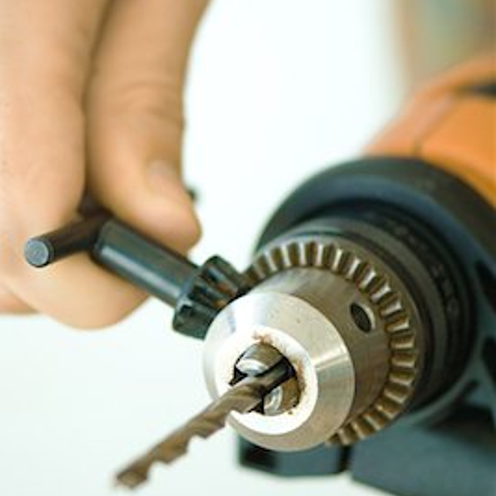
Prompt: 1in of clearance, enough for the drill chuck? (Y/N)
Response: N

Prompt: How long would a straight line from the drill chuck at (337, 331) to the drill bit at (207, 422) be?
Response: 1.5in

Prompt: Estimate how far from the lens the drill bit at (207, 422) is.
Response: 14.0in

